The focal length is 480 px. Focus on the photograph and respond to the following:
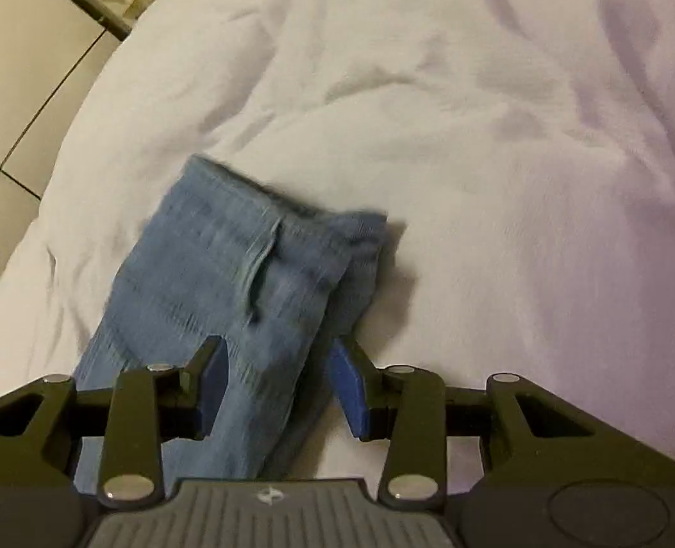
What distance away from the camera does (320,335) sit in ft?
0.623

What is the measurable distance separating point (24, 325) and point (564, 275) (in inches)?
31.17

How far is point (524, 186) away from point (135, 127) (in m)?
0.461

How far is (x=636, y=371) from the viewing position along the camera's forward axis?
0.151 m

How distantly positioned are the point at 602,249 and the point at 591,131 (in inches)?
2.29

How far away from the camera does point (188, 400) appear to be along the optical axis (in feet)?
0.314

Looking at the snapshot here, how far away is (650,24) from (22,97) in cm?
232.5

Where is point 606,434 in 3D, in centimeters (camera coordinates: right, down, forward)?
(4.6, 2.8, 6.9)

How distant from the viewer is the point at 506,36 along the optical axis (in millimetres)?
220

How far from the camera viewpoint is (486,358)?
16.9 cm

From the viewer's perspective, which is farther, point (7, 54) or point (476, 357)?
point (7, 54)

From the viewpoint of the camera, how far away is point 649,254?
0.160 m

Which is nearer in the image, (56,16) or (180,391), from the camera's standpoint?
(180,391)

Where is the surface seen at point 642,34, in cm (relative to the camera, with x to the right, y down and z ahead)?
(16.0, -11.5, 18.2)

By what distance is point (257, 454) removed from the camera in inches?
6.77

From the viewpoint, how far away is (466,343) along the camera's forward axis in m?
0.175

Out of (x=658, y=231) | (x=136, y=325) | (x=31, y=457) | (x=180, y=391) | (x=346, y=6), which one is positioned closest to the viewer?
(x=31, y=457)

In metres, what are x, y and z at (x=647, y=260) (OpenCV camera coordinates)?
(0.123, -0.003, 0.159)

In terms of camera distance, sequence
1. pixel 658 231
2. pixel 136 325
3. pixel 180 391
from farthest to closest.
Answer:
pixel 136 325 → pixel 658 231 → pixel 180 391

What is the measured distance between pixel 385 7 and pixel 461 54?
0.293 ft

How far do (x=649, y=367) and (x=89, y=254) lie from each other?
1.706 ft

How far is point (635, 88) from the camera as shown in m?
0.181
